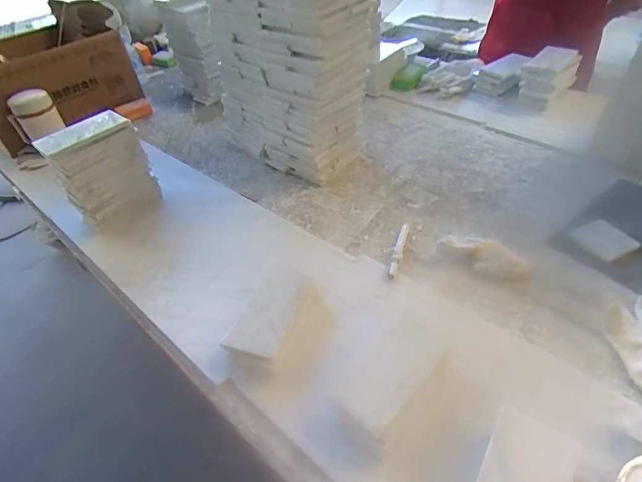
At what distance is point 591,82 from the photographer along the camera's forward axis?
1.257 meters

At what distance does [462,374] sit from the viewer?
520 mm

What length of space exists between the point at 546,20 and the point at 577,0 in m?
0.081

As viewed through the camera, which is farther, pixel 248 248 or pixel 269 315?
pixel 248 248

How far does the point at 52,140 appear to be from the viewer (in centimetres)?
72.3

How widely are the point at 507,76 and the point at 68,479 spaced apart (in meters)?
1.782

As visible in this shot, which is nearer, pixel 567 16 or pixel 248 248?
pixel 248 248

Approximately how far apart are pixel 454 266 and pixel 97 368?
5.123 feet

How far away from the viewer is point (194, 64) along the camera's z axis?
1158mm

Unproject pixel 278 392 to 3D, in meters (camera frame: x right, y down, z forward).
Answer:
(-0.057, 0.204, 0.537)

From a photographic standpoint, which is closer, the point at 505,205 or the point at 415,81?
the point at 505,205

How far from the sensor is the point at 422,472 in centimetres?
44.0

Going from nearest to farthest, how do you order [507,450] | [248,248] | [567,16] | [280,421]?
[507,450], [280,421], [248,248], [567,16]

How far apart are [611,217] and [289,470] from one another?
2.239 ft

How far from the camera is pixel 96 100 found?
3.530 feet

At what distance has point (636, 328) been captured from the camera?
55.4 centimetres

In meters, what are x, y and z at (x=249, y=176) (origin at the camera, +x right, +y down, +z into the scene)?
(-0.172, -0.155, 0.961)

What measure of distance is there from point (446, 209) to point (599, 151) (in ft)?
1.140

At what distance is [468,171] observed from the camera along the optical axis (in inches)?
34.55

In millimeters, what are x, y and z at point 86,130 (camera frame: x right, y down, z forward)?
(-429, -202, 730)

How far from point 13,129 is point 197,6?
1.928 ft

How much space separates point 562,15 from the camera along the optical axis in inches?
44.37

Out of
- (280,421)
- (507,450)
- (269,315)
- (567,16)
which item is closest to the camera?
(507,450)
